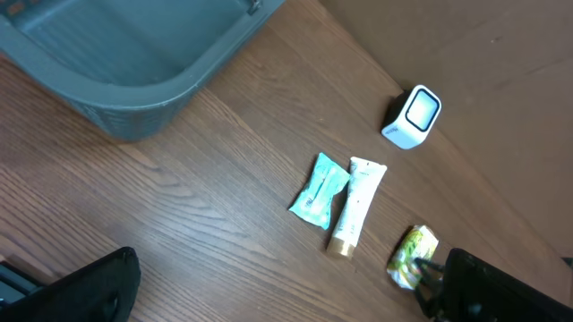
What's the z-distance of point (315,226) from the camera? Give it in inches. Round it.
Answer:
It's about 22 inches away.
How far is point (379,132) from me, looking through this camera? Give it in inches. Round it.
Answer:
It's about 27 inches away.
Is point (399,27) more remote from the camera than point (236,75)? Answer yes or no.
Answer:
Yes
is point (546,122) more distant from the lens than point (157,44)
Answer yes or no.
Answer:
Yes
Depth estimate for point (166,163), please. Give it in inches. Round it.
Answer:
It's about 18 inches away.
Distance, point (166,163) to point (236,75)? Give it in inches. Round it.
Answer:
~8 inches
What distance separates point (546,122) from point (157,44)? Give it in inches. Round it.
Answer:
About 32 inches.
